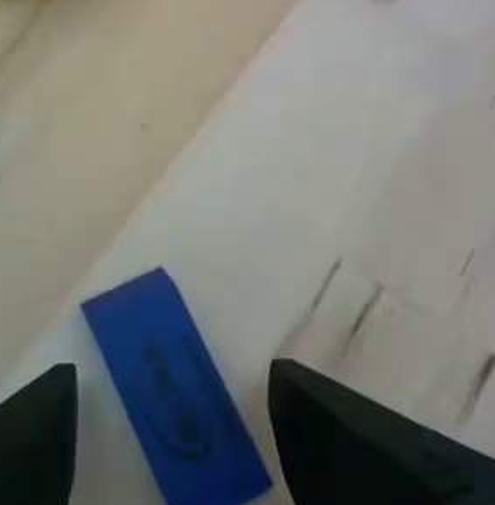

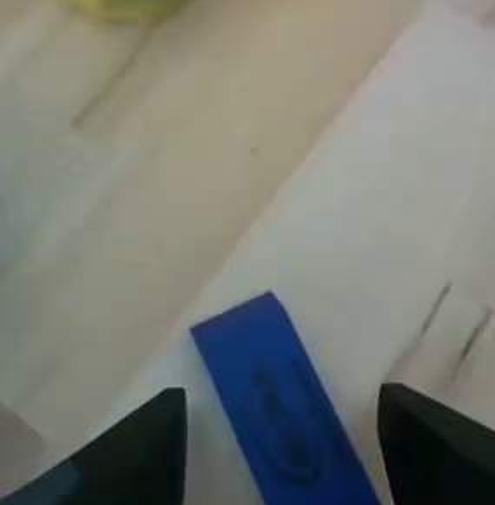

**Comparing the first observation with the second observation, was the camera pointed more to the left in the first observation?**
no

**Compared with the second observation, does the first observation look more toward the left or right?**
right

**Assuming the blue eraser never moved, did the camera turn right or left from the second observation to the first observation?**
right

